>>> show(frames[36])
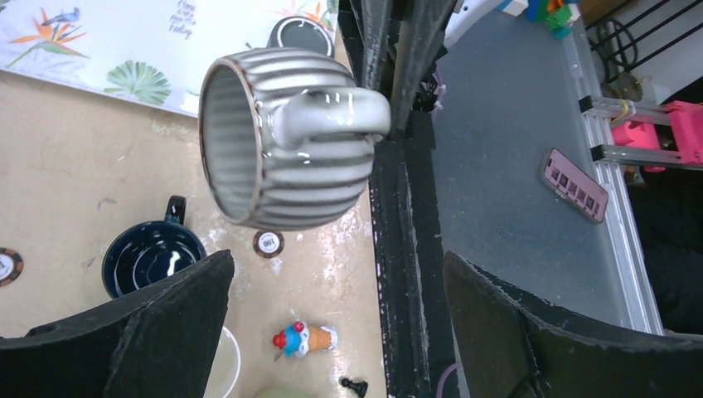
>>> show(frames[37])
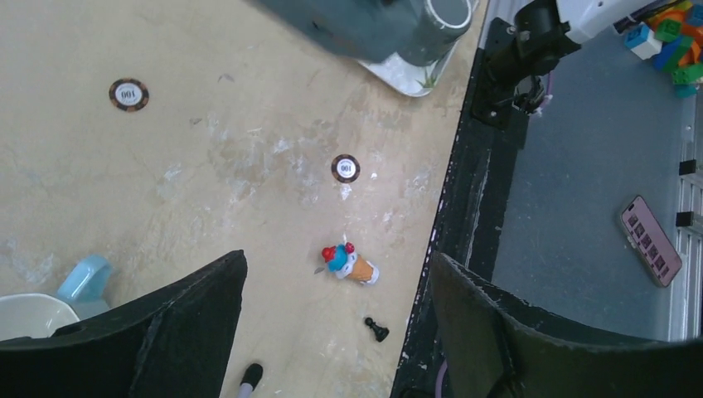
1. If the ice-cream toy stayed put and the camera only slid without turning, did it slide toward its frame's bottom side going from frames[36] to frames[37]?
yes
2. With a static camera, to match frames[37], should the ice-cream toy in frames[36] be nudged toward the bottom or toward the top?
toward the top
